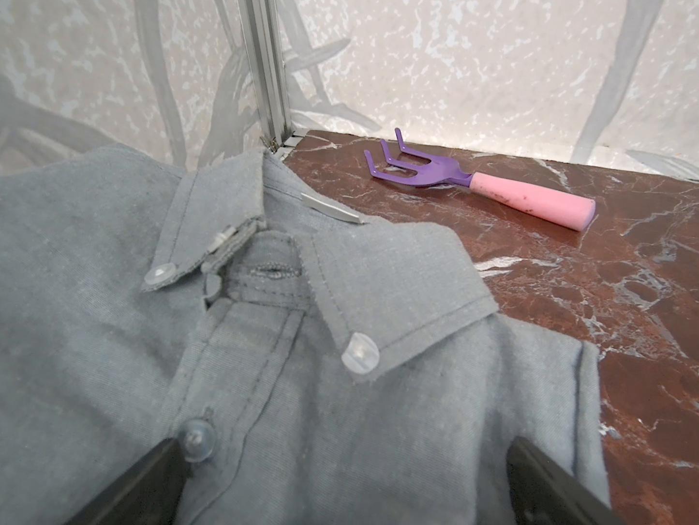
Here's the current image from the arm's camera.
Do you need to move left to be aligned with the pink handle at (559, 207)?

no

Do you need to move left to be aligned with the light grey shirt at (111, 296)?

yes

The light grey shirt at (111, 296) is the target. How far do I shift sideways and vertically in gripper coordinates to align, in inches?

left by 3.3 in; up by 1.1 in

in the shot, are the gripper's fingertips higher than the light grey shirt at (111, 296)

no

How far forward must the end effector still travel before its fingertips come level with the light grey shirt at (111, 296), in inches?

approximately 1.6 in

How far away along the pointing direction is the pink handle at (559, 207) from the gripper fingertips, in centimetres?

approximately 20.8 cm

